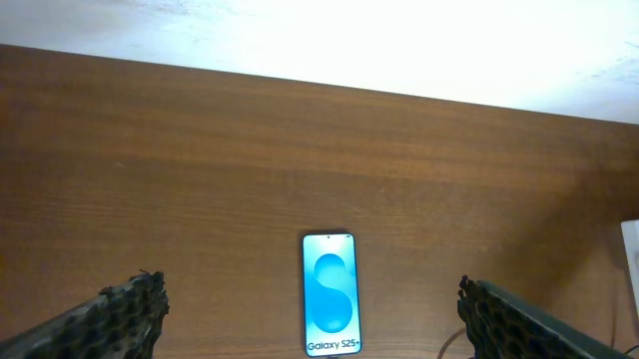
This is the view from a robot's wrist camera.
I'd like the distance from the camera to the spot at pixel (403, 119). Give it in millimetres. 540 millimetres or so.
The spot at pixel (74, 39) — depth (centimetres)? Looks like 44.3 centimetres.
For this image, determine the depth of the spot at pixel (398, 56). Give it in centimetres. Close to 45.6 centimetres.
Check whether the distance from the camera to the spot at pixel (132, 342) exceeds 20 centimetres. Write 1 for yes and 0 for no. 0
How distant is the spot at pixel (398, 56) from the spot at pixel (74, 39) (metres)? Approximately 0.451 metres.
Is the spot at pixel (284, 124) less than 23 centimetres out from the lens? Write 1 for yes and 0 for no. 0
